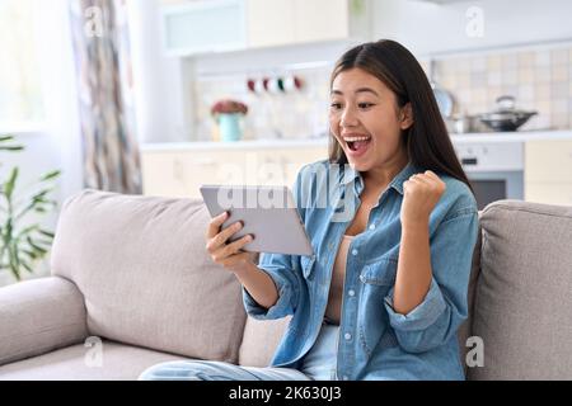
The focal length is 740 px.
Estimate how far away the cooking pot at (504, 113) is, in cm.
367.6
